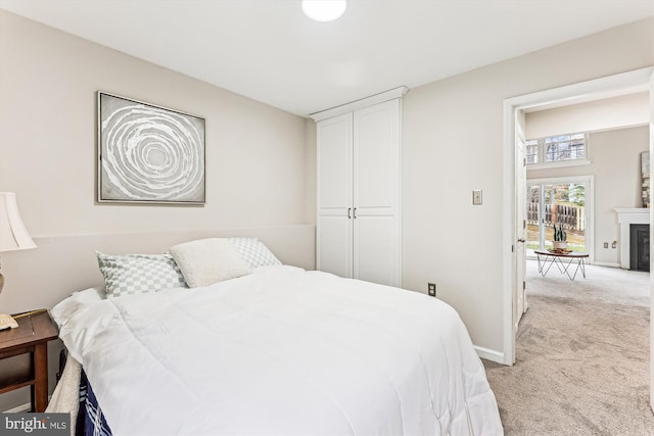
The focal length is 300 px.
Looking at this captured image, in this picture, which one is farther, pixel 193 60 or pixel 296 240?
pixel 296 240

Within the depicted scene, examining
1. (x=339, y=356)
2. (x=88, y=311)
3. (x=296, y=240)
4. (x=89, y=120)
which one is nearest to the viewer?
(x=339, y=356)

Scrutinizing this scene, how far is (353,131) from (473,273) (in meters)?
1.84

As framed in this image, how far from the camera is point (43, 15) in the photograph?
1.80m

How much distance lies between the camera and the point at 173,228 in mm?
2477

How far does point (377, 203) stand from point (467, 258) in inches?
38.7

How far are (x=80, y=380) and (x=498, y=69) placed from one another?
3277mm

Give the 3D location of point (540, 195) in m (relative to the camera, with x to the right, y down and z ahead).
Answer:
(5.36, -0.57, 7.48)

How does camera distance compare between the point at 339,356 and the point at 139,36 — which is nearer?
the point at 339,356

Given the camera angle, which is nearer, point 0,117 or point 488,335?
point 0,117

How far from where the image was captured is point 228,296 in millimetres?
1742

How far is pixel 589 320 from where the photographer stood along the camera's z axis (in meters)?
3.26

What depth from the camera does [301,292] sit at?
181 centimetres

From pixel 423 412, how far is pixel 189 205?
2304 mm

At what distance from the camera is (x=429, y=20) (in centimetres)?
184

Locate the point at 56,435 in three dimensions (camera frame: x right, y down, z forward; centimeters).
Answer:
(-118, 95, 129)

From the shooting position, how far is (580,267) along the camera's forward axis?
5.90 metres

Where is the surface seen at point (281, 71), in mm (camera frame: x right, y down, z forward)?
(-382, -1227, 2498)

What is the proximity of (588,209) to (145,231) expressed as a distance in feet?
26.9

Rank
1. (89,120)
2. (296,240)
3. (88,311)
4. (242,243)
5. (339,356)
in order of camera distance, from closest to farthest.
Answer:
(339,356)
(88,311)
(89,120)
(242,243)
(296,240)

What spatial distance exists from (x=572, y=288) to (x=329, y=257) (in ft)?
12.9

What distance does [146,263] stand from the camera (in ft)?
6.34

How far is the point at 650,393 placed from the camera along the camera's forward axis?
1.84 m
